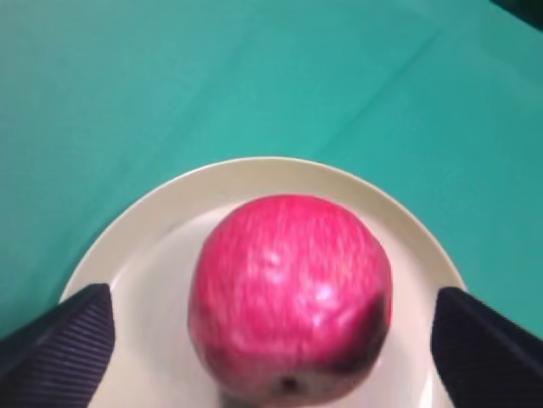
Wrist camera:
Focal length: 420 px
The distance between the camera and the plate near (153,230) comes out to 22.1 centimetres.
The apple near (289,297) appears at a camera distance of 11.2 centimetres.
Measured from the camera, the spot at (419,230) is 22.3 centimetres away.
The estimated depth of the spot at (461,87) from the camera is 28.4 centimetres.
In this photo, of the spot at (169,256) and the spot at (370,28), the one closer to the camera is the spot at (169,256).
